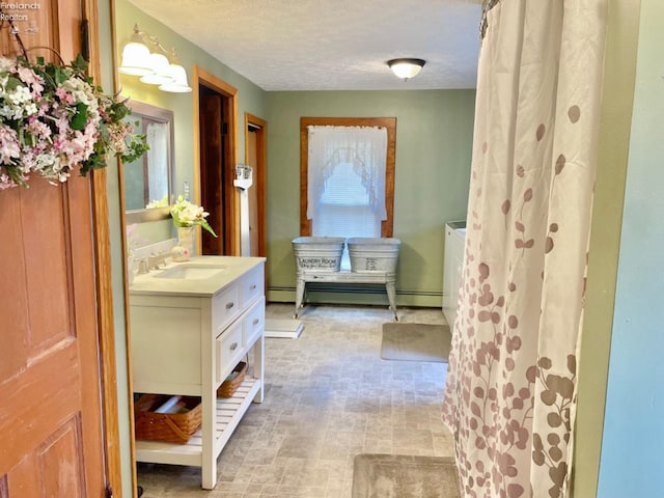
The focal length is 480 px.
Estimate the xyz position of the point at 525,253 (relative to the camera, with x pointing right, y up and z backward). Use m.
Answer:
(0.44, -0.01, -1.09)

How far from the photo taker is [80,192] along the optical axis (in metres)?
1.31

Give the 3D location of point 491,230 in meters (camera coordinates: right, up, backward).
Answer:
(0.43, 0.05, -1.29)

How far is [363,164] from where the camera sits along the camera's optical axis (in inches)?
201

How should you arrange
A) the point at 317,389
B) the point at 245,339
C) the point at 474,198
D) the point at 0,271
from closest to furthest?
1. the point at 0,271
2. the point at 474,198
3. the point at 245,339
4. the point at 317,389

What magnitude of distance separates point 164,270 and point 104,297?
1.17m

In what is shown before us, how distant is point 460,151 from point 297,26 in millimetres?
2604

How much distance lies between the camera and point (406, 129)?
4996 mm

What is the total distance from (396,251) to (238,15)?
2707mm

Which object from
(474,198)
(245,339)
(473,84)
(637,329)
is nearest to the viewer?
(637,329)

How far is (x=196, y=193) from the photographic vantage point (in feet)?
10.7

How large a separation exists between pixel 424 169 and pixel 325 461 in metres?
3.38

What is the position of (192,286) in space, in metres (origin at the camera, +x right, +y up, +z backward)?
(-0.62, -0.17, -2.16)

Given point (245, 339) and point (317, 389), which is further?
point (317, 389)

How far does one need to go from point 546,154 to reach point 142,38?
223 centimetres

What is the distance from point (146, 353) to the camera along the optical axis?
216 cm

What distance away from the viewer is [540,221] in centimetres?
108

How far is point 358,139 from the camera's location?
506cm

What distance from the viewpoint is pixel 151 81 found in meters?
2.49

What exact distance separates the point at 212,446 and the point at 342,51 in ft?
8.81

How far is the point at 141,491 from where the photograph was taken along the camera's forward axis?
218 centimetres

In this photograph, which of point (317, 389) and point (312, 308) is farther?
point (312, 308)

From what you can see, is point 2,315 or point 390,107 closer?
point 2,315
